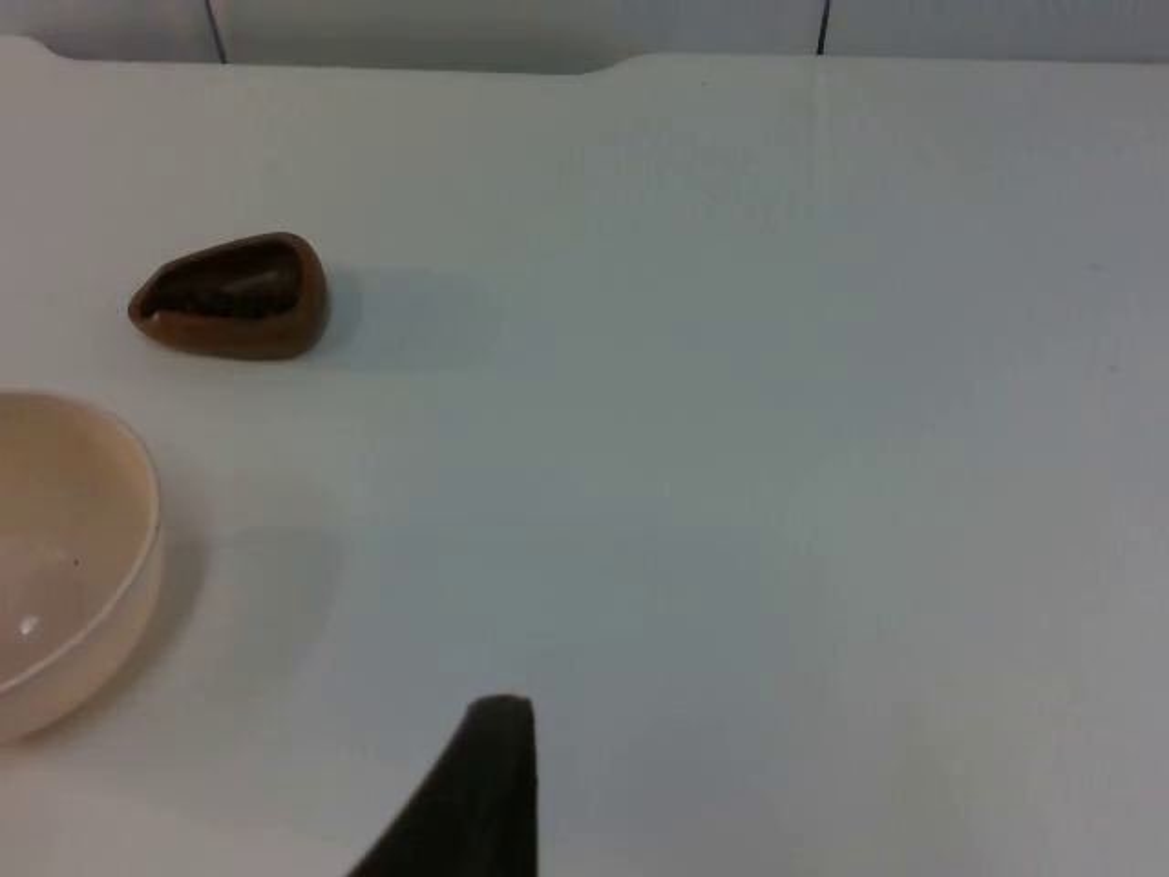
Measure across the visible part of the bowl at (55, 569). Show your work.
Actual span ≈ 11.5 cm
Edges: (82, 402), (82, 702)
Span in pixels = 702 - 402 = 300 px
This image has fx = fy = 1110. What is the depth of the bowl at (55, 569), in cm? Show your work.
Distance = focal length · actual span / span in pixels = 1110 · 11.5 / 300 = 42.5 cm
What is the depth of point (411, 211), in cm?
62.6
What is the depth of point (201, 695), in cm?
43.0
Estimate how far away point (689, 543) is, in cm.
46.9
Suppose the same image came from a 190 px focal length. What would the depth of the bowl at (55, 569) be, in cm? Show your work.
Distance = focal length · actual span / span in pixels = 190 · 11.5 / 300 = 7.3 cm
